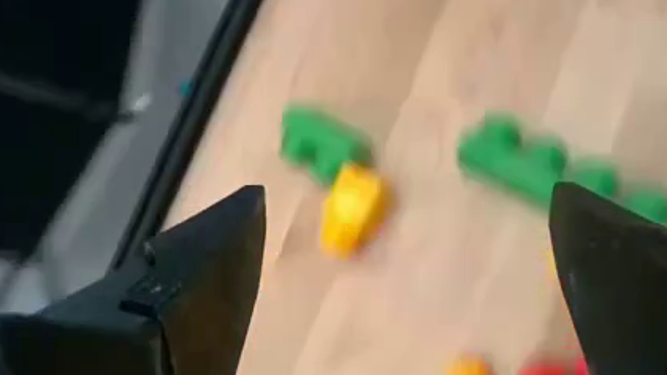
width across the small yellow block at (358, 192): 4.2 cm
range to the small yellow block at (358, 192): 34.5 cm
approx. length of the small yellow block at (358, 192): 6.2 cm
